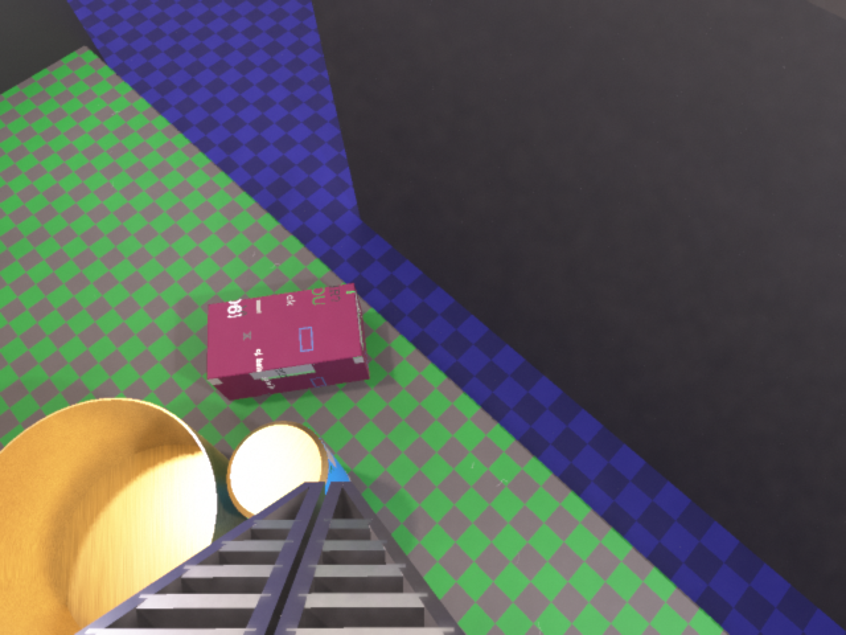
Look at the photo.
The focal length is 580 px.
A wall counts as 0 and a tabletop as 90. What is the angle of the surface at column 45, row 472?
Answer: ~3 degrees.
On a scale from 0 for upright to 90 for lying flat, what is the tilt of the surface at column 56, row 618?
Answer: ~4 degrees.
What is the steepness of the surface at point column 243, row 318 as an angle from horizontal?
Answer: ~0 degrees.
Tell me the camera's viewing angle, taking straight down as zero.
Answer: ~26 degrees.
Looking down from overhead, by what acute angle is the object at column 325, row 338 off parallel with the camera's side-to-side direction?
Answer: ~8 degrees.
